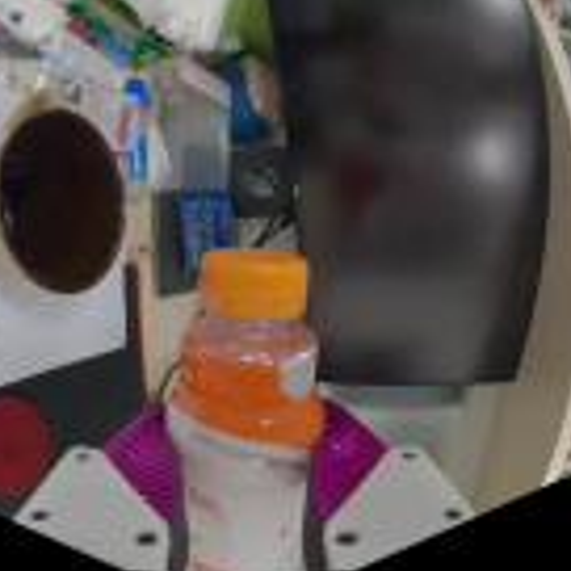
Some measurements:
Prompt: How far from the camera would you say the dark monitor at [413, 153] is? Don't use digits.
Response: Fifteen inches

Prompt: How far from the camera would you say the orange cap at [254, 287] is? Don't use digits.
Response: Four inches

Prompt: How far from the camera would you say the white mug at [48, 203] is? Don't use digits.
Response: Seven inches

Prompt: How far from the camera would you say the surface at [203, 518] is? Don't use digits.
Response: Five inches

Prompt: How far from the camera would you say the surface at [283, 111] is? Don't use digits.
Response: Fifteen inches

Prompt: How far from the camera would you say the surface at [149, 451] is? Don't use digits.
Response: Four inches

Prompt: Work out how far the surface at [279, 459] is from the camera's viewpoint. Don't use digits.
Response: Four inches

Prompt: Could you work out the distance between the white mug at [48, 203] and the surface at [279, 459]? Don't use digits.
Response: Eight inches

